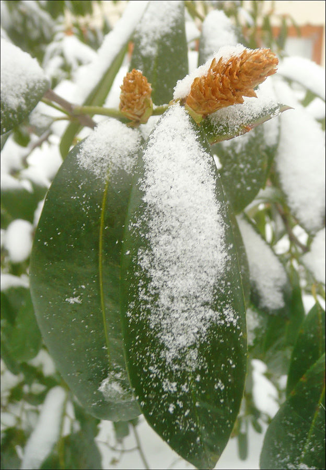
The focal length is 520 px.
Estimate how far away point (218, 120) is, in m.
0.165
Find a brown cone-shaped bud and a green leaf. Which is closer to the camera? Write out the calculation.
Brown cone-shaped bud: pixel (229, 82), depth ≈ 14.9 cm
Green leaf: pixel (86, 270), depth ≈ 18.1 cm
Comparison: 14.9 < 18.1
Closer: brown cone-shaped bud
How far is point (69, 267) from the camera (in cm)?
18.0
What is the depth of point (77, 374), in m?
0.185
